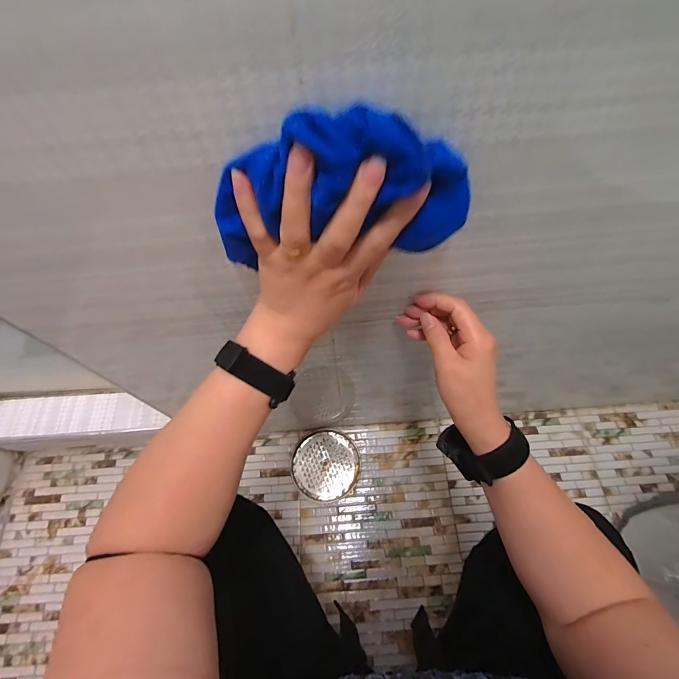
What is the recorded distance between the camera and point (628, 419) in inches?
30.30

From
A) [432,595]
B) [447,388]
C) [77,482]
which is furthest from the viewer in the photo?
[77,482]

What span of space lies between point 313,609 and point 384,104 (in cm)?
54.8

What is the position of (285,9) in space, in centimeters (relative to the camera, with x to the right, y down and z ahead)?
(-2.3, -13.9, 15.5)

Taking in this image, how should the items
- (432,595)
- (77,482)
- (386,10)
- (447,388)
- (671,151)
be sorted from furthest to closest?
(77,482)
(432,595)
(447,388)
(671,151)
(386,10)

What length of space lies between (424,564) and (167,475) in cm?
61.8

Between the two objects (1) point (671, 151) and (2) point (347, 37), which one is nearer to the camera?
(2) point (347, 37)

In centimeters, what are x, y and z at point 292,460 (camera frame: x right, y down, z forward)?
(-9.7, 25.2, 76.5)

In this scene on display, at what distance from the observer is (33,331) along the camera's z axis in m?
0.37

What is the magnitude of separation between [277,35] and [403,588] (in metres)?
0.79

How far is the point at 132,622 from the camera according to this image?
0.19 metres

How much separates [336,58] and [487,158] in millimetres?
108

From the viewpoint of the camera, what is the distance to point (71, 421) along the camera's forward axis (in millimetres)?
770

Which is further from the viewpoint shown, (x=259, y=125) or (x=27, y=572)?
(x=27, y=572)

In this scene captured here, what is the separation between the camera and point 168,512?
245 mm

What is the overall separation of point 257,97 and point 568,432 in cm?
84.5

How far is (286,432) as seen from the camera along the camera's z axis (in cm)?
80.5

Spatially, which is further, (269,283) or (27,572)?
(27,572)

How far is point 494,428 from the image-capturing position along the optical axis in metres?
0.33

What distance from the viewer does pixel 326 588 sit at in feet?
2.22

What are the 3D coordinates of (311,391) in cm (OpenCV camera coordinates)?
(-6.2, 11.8, 82.8)

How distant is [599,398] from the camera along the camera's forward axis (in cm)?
80.2

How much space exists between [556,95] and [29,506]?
1081 mm
